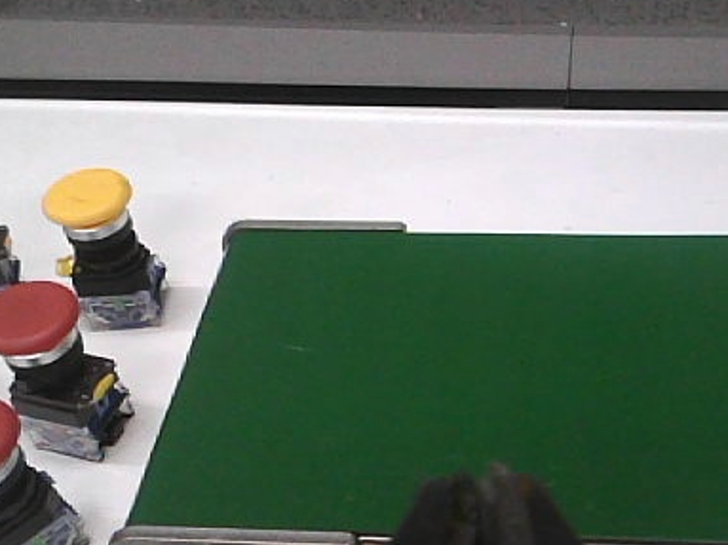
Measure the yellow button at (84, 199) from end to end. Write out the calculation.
Real size ≈ 3.6 cm
Opposite edges: (44, 199), (128, 199)
Size in the image = 128 − 44 = 84 px
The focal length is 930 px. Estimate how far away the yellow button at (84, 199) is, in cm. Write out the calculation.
Distance from the camera = focal length × real size / size in the image = 930 × 3.6 / 84 = 39.9 cm
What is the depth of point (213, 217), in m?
0.52
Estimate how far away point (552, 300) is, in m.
0.37
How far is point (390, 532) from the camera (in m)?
0.30
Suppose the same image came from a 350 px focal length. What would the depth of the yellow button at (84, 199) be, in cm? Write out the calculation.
Distance from the camera = focal length × real size / size in the image = 350 × 3.6 / 84 = 15.0 cm
